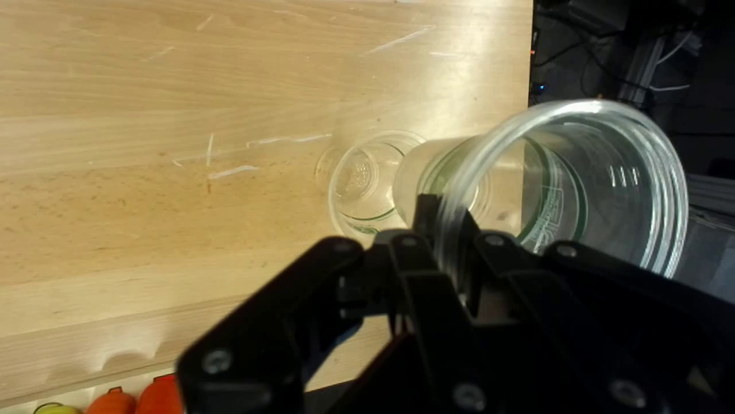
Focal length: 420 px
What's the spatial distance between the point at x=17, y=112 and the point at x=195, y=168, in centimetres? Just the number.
13

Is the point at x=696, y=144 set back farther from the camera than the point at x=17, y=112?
Yep

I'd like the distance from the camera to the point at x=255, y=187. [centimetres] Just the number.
38

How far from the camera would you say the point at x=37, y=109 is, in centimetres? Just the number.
31

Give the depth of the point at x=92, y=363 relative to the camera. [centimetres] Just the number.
37

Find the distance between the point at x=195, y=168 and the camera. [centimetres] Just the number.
36

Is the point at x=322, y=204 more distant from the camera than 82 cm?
Nope

